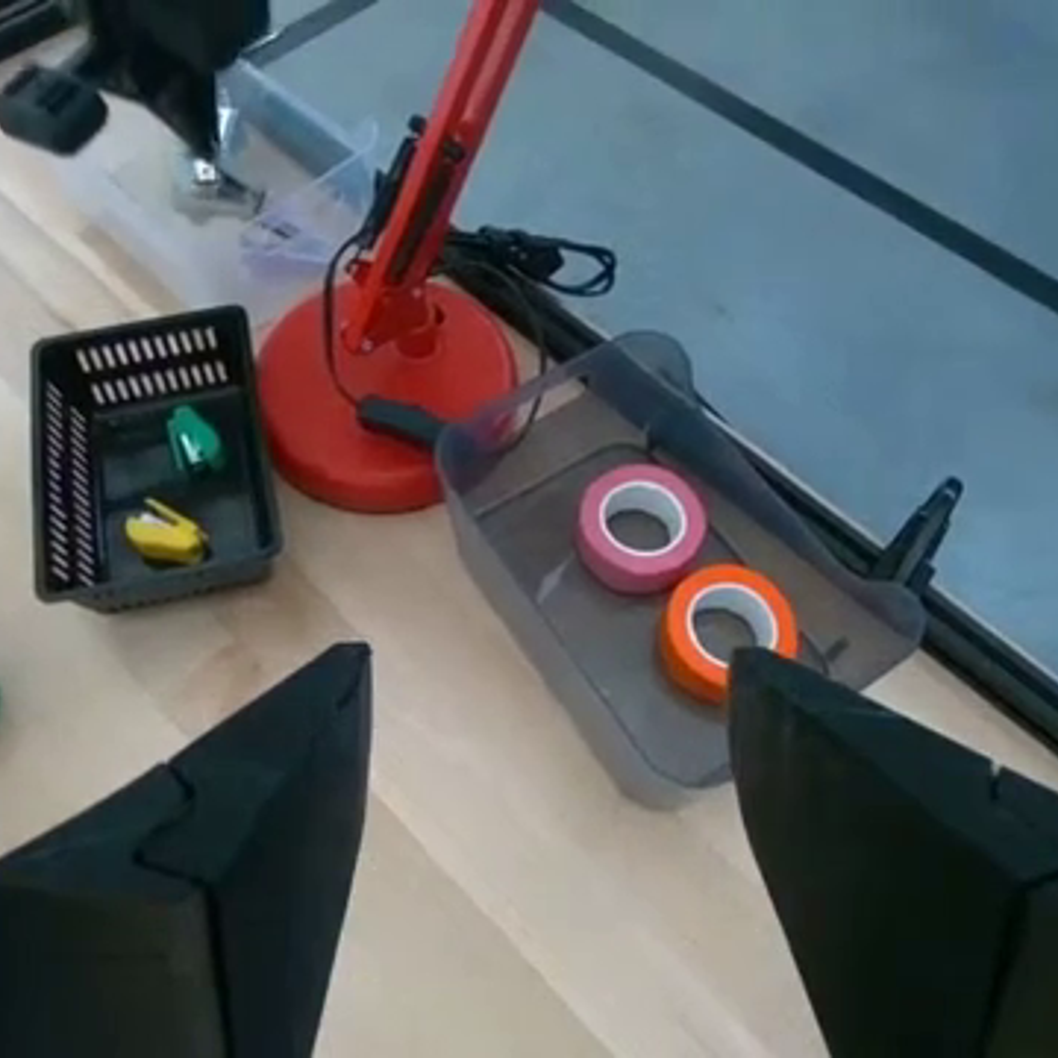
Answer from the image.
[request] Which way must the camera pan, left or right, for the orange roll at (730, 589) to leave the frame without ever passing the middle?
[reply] left
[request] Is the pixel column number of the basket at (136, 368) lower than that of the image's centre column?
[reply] yes
